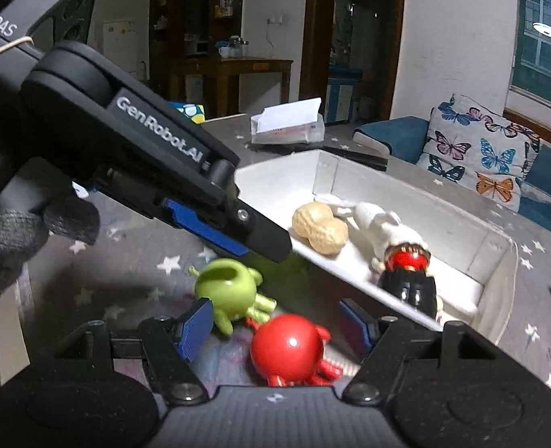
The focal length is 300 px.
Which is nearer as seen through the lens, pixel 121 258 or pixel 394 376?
pixel 394 376

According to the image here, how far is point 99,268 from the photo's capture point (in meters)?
0.280

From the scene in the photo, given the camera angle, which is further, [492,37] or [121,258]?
[492,37]

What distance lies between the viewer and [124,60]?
346.5 centimetres

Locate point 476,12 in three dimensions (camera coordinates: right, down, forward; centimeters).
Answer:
(126.1, -134.4, 121.2)

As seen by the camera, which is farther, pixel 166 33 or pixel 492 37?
pixel 166 33

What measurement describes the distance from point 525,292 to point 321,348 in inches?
11.68

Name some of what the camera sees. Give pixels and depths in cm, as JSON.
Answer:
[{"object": "green toy", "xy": [230, 289], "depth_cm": 21.7}, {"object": "white plush rabbit", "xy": [380, 222], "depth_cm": 28.9}, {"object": "white box", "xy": [494, 234], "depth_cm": 26.2}, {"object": "peanut toy", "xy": [320, 228], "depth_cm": 30.6}, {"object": "red round toy", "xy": [289, 350], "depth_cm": 17.4}]

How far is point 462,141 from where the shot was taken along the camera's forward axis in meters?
1.332

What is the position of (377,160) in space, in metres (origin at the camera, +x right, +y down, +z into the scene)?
(0.176, -0.110, 0.491)

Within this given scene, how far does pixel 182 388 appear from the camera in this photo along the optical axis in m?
0.057

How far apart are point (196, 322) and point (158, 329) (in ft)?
0.088

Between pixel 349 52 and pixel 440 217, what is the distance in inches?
156.03

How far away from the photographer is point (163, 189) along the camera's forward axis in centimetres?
11.2

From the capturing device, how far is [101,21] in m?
2.998

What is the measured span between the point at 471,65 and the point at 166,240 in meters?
2.035

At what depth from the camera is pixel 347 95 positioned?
3.295 m

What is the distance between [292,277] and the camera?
227 mm
